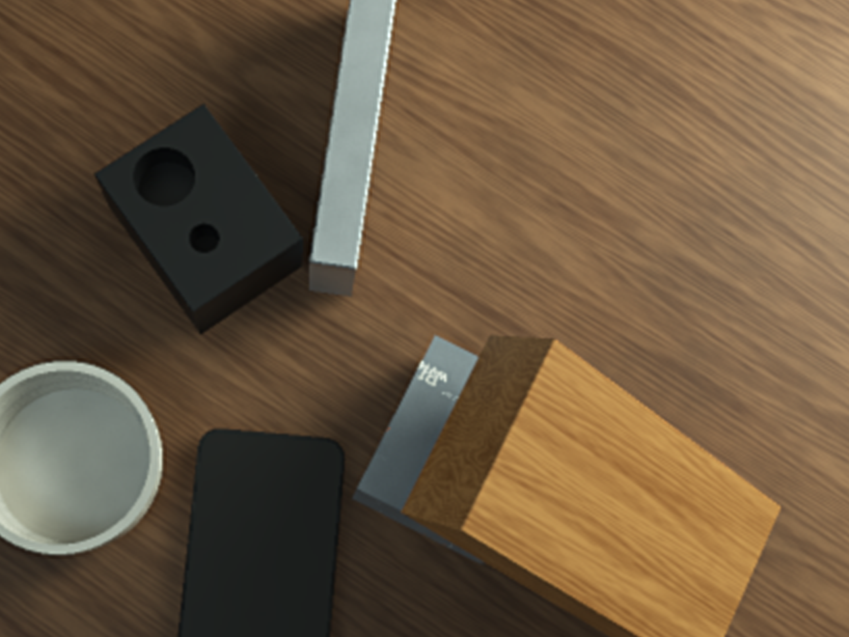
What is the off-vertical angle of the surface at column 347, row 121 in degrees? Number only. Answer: 90
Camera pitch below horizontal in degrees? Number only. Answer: 75
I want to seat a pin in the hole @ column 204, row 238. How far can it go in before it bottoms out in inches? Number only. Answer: 0.8
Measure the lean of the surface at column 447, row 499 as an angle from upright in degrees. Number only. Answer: 30
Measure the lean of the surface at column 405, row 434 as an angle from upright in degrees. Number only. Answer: 90
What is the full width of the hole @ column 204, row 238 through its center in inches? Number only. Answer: 0.6
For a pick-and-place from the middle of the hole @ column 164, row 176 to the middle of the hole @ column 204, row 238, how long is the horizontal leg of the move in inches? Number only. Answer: 1.4
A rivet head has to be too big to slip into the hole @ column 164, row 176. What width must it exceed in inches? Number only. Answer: 1.2
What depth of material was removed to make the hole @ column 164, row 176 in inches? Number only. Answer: 0.8
